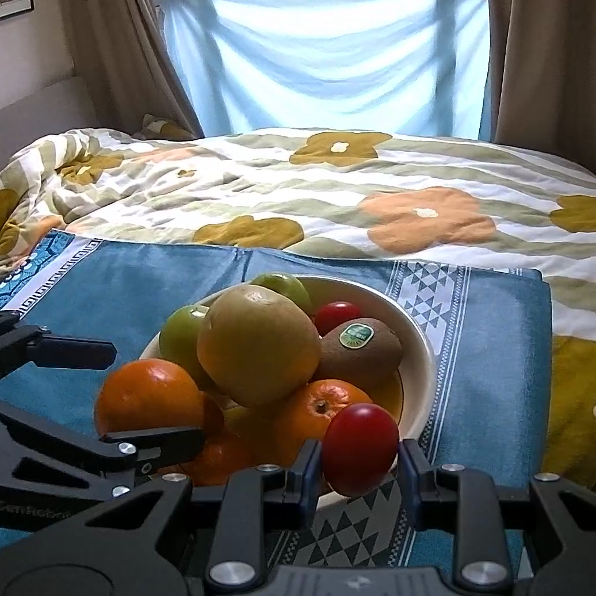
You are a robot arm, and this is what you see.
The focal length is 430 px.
Input: From this photo, how wide is the red tomato @ (360, 450)?
Output: Best guess: 0.025 meters.
